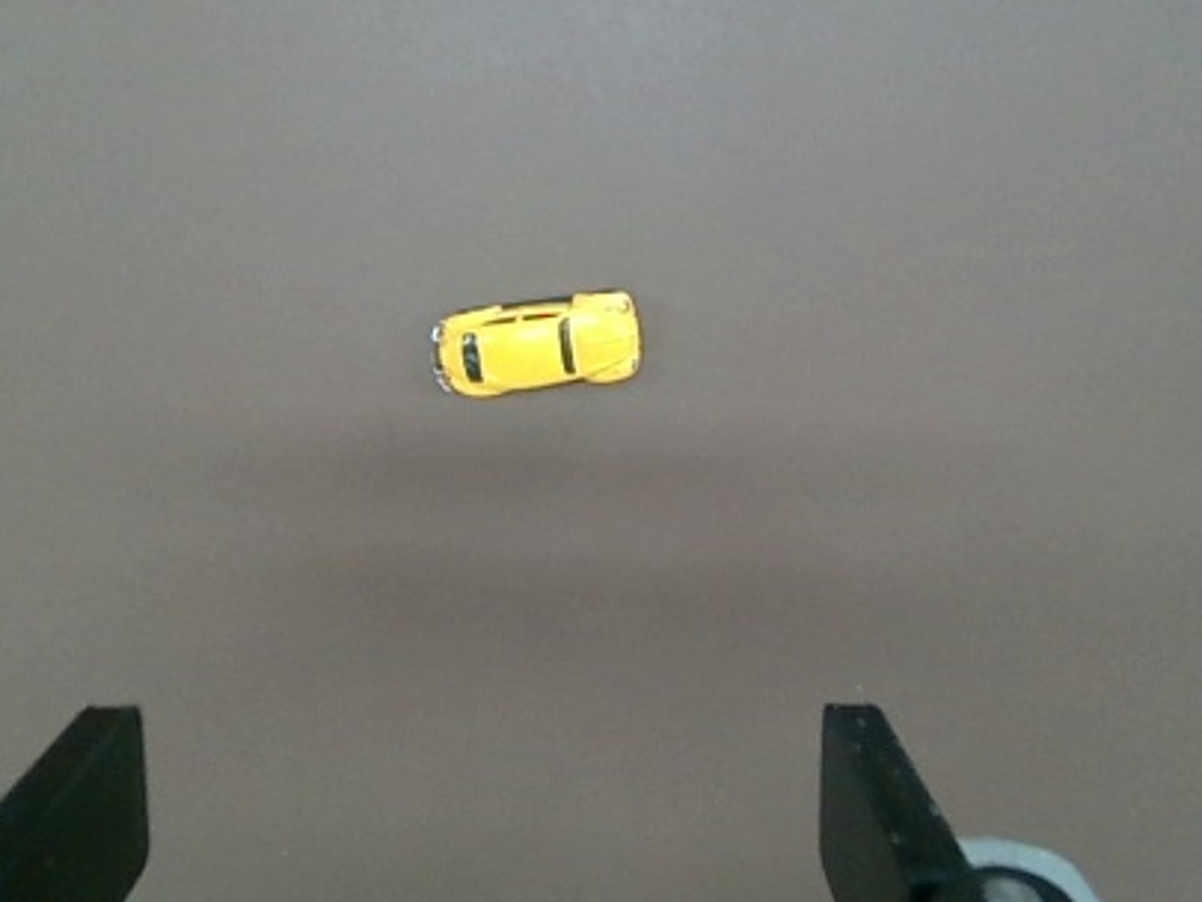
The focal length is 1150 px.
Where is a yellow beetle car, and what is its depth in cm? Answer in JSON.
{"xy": [506, 348], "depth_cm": 59.2}
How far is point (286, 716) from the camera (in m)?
0.652
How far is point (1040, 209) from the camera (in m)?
0.607
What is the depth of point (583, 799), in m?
0.652
